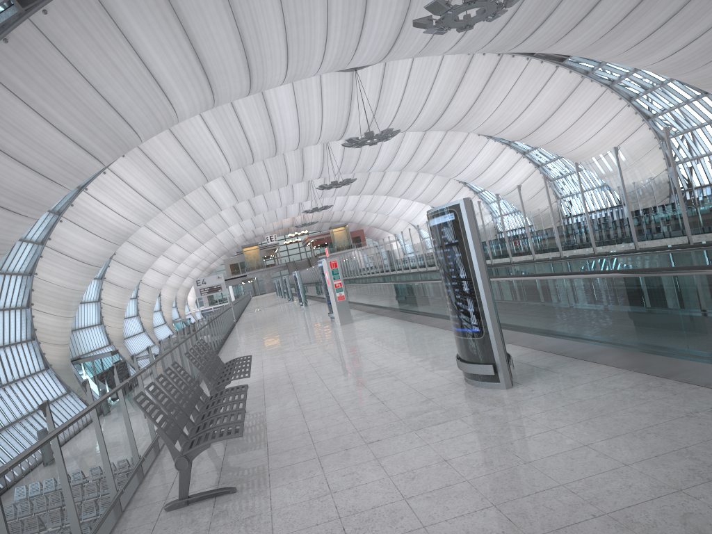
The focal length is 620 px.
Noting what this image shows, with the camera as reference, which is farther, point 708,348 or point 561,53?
point 561,53

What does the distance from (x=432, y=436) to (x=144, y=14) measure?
74.3 ft

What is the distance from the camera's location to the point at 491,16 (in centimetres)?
2248

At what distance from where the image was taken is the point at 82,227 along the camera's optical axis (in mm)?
41605

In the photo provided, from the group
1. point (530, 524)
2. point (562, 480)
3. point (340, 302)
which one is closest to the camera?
point (530, 524)

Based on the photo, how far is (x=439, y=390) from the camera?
6507 mm

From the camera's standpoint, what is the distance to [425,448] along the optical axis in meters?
4.71

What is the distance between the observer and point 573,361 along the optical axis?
644 cm

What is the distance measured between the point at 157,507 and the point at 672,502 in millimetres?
3619

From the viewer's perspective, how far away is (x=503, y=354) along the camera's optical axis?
5917 mm

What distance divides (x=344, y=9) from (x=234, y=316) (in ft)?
51.6

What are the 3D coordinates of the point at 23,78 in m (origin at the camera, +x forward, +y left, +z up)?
(22.46, 12.09, 6.88)

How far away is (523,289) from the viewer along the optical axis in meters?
7.69

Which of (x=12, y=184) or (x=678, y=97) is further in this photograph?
(x=678, y=97)

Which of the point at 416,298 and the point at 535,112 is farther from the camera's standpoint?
the point at 535,112

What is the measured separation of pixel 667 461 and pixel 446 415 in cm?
221

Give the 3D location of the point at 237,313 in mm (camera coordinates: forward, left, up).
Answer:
(36570, 7031, -2784)

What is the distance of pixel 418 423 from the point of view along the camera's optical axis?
17.8 ft

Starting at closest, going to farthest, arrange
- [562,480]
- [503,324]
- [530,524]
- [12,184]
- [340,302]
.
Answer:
1. [530,524]
2. [562,480]
3. [503,324]
4. [340,302]
5. [12,184]

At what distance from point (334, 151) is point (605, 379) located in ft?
192

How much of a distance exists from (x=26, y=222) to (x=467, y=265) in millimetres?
27890

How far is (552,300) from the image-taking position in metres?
7.01

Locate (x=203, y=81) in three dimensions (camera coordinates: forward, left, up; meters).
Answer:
(27.69, 6.85, 8.35)
